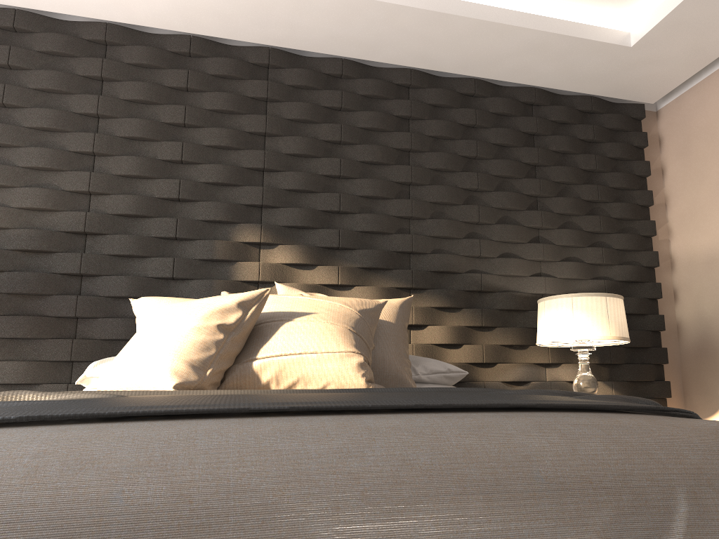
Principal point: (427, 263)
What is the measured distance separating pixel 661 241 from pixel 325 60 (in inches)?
93.2

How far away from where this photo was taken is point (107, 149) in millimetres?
3005

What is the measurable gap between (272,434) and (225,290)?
6.96 ft

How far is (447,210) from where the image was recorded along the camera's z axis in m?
3.52

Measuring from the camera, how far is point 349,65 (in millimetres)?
3483

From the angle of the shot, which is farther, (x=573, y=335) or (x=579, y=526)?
(x=573, y=335)

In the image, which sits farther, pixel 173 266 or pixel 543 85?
pixel 543 85

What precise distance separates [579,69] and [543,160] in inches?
22.3

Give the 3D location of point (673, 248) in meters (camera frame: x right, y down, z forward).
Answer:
(1.58, -0.10, 3.97)

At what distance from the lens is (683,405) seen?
3.79m

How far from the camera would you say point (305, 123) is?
3371 mm

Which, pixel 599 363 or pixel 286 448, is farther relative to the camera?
pixel 599 363

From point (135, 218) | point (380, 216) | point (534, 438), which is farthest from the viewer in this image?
point (380, 216)

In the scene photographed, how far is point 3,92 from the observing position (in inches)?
115

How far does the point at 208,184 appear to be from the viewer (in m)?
3.14

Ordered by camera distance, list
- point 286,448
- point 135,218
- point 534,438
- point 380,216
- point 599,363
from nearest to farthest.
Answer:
1. point 286,448
2. point 534,438
3. point 135,218
4. point 380,216
5. point 599,363

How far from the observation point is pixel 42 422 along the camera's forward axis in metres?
1.09

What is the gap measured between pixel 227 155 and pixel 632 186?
243cm

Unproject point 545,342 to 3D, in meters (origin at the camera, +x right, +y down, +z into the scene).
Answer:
(0.58, 0.39, 3.04)

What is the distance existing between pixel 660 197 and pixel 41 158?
139 inches

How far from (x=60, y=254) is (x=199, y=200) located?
2.19 feet

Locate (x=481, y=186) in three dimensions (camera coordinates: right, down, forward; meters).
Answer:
(0.31, -0.45, 3.58)

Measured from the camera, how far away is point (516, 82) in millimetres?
3787
